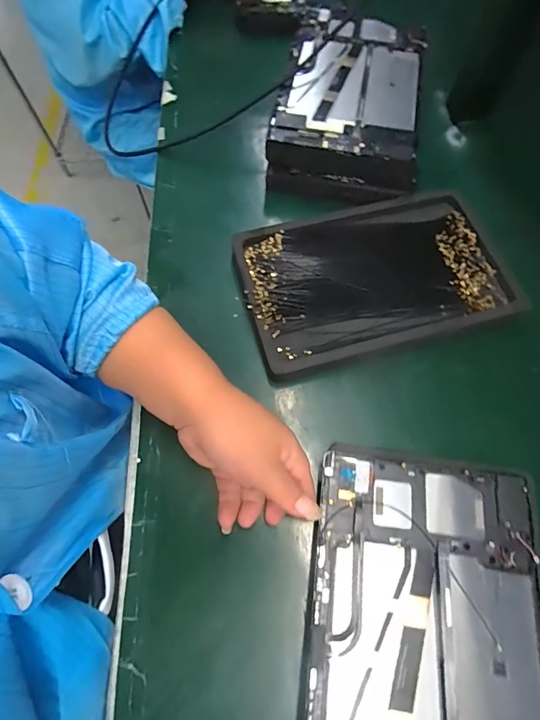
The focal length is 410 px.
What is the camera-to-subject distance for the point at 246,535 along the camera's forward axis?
315 millimetres

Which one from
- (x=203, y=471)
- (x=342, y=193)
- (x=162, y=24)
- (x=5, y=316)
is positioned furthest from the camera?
(x=162, y=24)

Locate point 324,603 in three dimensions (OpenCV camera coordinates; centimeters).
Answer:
(3.7, 16.2, 27.1)

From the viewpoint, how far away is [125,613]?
0.959 feet

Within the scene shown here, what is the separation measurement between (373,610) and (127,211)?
1554mm

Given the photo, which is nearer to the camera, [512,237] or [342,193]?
[342,193]

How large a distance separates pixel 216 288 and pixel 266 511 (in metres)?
0.20

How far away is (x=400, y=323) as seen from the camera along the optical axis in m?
0.37

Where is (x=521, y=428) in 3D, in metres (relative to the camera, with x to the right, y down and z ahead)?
(0.314, 0.085, 0.506)

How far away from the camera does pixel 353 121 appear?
1.358ft

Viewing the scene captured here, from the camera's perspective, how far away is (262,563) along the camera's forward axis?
0.31m

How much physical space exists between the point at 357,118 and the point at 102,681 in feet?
1.73

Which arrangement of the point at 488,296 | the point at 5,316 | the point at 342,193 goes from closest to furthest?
the point at 5,316
the point at 488,296
the point at 342,193

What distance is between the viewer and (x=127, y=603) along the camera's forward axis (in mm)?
295

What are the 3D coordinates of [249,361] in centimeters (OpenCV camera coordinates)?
(-1.8, 0.1, 35.9)

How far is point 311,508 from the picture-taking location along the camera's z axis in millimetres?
285

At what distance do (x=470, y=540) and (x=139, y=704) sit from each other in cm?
25.3

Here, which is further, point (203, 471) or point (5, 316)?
point (203, 471)

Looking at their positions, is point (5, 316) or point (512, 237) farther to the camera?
point (512, 237)

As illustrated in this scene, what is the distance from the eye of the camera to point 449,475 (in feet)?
1.00

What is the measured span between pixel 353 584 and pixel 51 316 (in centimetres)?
26.5

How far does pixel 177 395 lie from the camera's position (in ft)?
0.92

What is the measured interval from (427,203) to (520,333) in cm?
21.2
